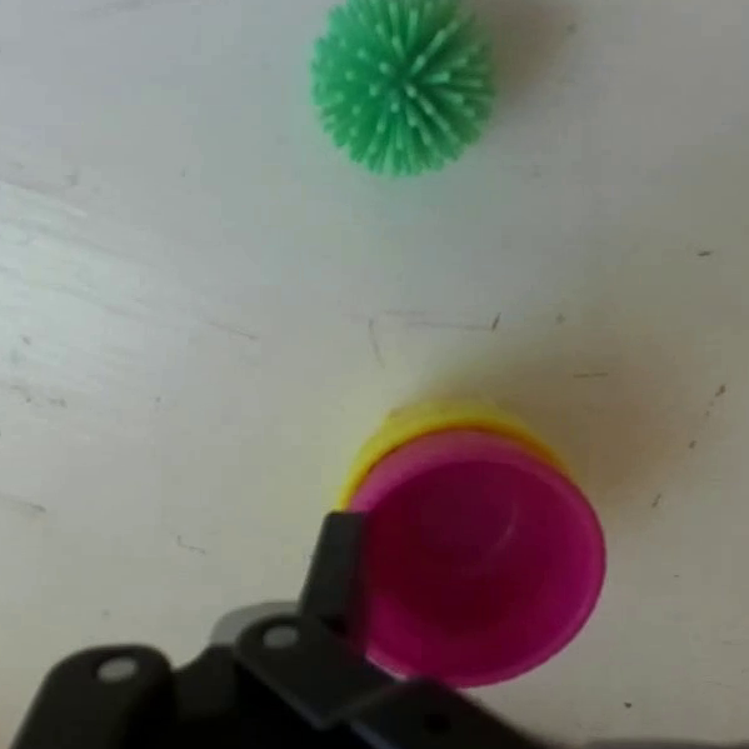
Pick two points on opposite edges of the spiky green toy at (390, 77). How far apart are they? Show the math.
Actual size ~ 3.7 cm
Opposite edges: (313, 89), (490, 62)
Size in pixels = sqrt((490 - 313)**2 + (89 - 62)**2) = 179 px
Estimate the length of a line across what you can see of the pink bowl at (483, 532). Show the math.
Actual size ~ 5.8 cm
Opposite edges: (465, 431), (494, 682)
Size in pixels = sqrt((494 - 465)**2 + (682 - 431)**2) = 253 px
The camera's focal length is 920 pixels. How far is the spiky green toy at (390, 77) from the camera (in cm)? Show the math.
Distance from the camera = focal length * actual size / size in pixels = 920 * 3.7 / 179 = 19.0 cm
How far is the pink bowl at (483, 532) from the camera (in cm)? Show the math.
Distance from the camera = focal length * actual size / size in pixels = 920 * 5.8 / 253 = 21.1 cm
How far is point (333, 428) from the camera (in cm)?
24.0
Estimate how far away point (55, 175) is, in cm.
21.1
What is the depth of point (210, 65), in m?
0.205
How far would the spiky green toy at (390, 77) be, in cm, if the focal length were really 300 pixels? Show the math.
Distance from the camera = focal length * actual size / size in pixels = 300 * 3.7 / 179 = 6.2 cm
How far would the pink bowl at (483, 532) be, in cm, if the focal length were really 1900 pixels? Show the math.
Distance from the camera = focal length * actual size / size in pixels = 1900 * 5.8 / 253 = 43.6 cm
